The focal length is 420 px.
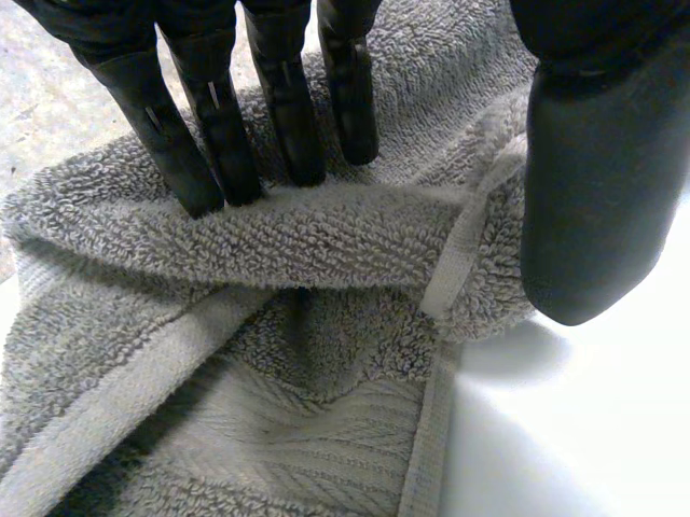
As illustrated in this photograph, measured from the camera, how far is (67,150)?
532mm

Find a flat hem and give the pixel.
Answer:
[458, 259]
